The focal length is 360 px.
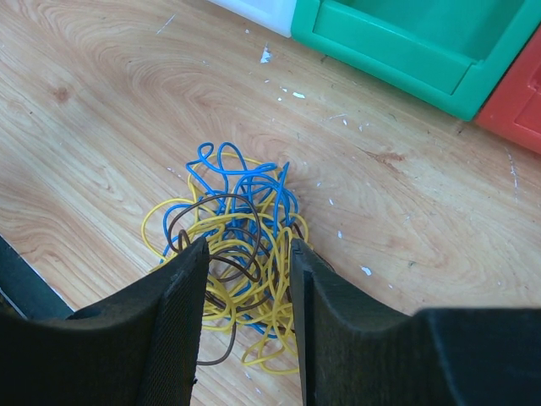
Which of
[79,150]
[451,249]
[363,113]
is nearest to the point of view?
[451,249]

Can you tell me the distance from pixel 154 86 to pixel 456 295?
0.826 feet

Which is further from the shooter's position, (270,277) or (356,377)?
(270,277)

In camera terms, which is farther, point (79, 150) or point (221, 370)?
point (79, 150)

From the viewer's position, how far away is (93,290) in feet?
0.81

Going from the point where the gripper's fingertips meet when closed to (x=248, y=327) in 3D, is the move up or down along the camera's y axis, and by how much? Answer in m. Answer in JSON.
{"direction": "down", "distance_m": 0.057}

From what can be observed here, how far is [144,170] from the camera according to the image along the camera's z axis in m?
0.26

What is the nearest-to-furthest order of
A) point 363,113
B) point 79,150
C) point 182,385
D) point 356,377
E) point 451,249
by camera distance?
point 356,377, point 182,385, point 451,249, point 363,113, point 79,150

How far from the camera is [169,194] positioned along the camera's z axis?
25.4 centimetres

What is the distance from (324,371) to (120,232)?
0.22 m

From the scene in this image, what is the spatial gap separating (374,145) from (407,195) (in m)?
0.04

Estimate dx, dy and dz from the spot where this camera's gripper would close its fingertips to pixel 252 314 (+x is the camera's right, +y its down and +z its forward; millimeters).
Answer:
(-2, 44, 57)

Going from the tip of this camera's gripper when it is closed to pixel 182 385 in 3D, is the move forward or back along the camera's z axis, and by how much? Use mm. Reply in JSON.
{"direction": "back", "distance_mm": 50}

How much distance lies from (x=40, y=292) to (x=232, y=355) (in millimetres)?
157

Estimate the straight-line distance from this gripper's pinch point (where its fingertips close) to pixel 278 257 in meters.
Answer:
0.05

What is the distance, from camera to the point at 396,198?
22.1 cm

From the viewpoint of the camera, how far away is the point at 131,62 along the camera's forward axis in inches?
11.41

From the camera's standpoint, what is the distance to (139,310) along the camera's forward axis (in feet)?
0.25

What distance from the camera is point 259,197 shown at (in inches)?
9.03

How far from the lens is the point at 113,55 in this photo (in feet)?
0.97

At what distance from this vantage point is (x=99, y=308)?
0.08m

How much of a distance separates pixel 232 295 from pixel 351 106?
14.4cm

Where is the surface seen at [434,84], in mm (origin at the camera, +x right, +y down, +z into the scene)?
(89, -64, 197)

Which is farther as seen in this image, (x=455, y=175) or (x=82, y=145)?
(x=82, y=145)

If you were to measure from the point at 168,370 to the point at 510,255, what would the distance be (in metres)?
0.20

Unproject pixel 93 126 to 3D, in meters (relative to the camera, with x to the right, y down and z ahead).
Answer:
(-0.140, -0.060, 0.282)

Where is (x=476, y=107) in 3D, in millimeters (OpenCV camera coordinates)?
(107, -50, 190)
